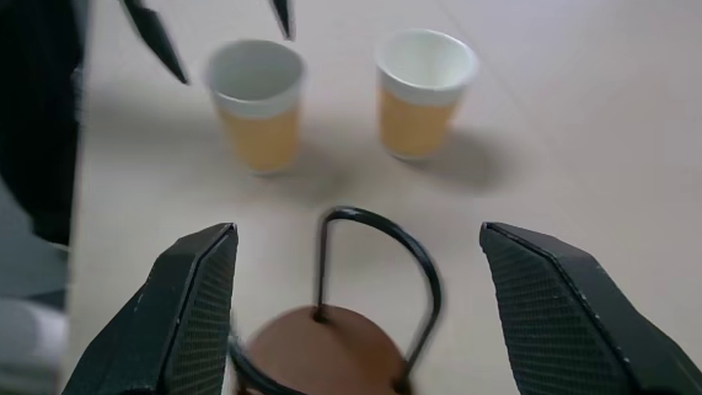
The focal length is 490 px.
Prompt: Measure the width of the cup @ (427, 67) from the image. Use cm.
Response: 6.3 cm, roughly.

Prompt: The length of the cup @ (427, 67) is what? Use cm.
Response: Best guess, 9.8 cm.

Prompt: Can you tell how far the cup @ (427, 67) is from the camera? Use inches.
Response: That's 14.9 in.

